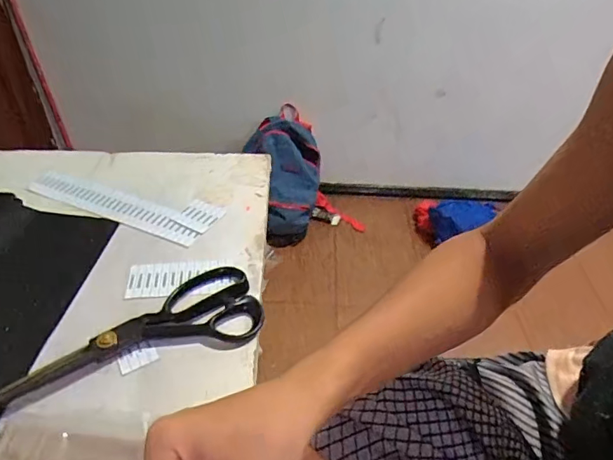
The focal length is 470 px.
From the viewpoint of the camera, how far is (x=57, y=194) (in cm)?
54.2

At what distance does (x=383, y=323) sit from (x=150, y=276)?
24.3 cm

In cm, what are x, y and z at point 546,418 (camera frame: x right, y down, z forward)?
(20.4, 16.0, 41.2)

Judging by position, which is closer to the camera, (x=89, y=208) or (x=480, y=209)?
(x=89, y=208)

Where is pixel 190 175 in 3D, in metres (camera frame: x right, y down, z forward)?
(-0.142, -0.067, 0.571)

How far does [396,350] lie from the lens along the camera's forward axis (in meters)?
0.321

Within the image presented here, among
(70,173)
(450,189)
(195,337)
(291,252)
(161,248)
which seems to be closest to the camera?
(195,337)

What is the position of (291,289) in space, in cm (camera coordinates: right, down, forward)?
(-5.0, 19.3, 153.9)

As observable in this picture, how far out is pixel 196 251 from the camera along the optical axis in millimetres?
481

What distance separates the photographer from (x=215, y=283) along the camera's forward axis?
1.477ft

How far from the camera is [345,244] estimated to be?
5.626 ft

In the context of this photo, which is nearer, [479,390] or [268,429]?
[268,429]

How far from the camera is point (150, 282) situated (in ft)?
1.475

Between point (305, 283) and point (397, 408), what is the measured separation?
44.70 inches

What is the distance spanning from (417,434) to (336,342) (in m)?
0.166

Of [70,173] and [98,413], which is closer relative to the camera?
[98,413]

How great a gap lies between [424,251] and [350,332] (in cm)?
140.7

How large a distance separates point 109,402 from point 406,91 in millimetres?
993

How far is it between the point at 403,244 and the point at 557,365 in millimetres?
1268

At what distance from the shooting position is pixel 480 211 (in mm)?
1781

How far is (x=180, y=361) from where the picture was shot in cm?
39.4

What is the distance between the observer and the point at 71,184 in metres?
0.551

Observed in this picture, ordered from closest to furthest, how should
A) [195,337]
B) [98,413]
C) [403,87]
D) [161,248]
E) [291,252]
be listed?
[98,413] < [195,337] < [161,248] < [403,87] < [291,252]
